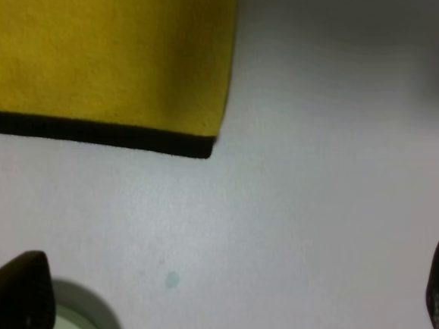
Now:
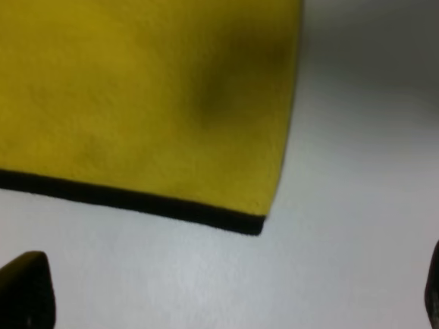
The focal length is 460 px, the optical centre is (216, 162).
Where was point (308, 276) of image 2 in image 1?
[262, 197]
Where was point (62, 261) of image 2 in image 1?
[0, 199]
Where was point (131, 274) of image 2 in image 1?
[77, 208]
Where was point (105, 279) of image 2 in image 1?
[50, 215]
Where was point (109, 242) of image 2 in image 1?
[49, 176]
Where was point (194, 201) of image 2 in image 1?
[136, 125]
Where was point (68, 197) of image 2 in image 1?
out of view
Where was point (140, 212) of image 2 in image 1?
[79, 142]
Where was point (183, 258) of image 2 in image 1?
[130, 188]
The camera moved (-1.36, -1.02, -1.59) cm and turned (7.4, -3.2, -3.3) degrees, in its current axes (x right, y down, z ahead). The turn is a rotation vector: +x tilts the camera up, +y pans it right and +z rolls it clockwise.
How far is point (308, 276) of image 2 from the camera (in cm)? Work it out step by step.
In image 1: (262, 197)
Lens distortion: small
Corrected for the turn = (262, 197) rotated by (-7.4, 3.2, 3.3) degrees = (285, 262)
Parallax in x = 285 − 308 = -23 px
Pixels from centre = 285 − 216 = 69 px
Depth = (focal length × move right − pixels from centre × move ahead) / parallax = (460 × (-1.36) − 69 × (-1.59)) / (-23) = (-625.6 − (-109.71)) / (-23) = -515.89 / (-23) = 22.4 cm
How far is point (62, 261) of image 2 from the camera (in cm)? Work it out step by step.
In image 1: (0, 199)
Lens distortion: small
Corrected for the turn = (0, 199) rotated by (-7.4, 3.2, 3.3) degrees = (24, 246)
Parallax in x = 24 − 62 = -38 px
Pixels from centre = 24 − 216 = -192 px
Depth = (focal length × move right − pixels from centre × move ahead) / parallax = (460 × (-1.36) − (-192) × (-1.59)) / (-38) = (-625.6 − 305.28) / (-38) = -930.88 / (-38) = 24.5 cm
